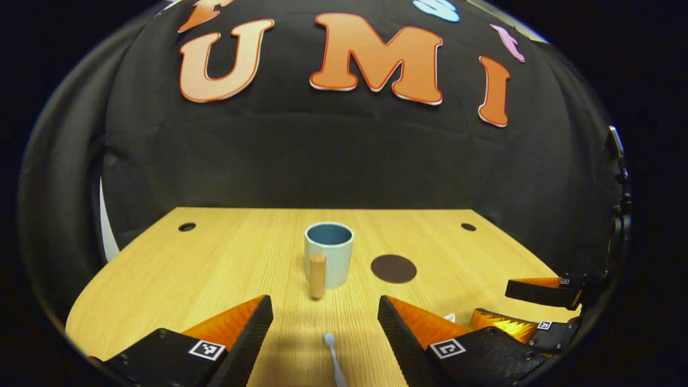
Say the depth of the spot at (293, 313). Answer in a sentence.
From the lens, the spot at (293, 313) is about 25.5 cm away.

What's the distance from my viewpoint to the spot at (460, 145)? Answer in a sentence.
The range from the camera to the spot at (460, 145) is 56.4 cm.

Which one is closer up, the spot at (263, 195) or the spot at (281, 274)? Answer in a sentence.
Weighing the spot at (263, 195) against the spot at (281, 274) for camera distance, the nearer is the spot at (281, 274).

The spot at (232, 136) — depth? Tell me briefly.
The scene depth at the spot at (232, 136) is 48.4 cm.

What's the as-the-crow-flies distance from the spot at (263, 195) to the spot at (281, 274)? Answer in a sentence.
From the spot at (263, 195) to the spot at (281, 274) it is 31.0 cm.

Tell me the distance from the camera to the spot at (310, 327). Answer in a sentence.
From the viewpoint of this photo, the spot at (310, 327) is 23.2 cm away.

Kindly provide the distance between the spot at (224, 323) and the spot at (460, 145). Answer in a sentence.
Measured in 3D, the distance from the spot at (224, 323) to the spot at (460, 145) is 70.5 cm.

